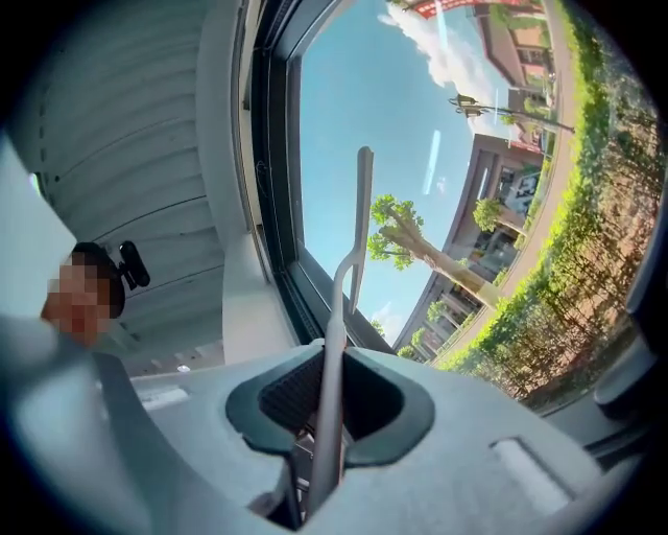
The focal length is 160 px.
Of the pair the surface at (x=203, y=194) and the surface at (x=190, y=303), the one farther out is the surface at (x=190, y=303).
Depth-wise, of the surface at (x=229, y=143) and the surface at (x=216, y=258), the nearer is the surface at (x=229, y=143).
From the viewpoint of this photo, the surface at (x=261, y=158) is 37.2 cm away.
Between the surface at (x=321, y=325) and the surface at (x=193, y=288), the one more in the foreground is the surface at (x=321, y=325).
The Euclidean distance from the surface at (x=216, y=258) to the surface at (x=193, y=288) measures 44.7 cm.
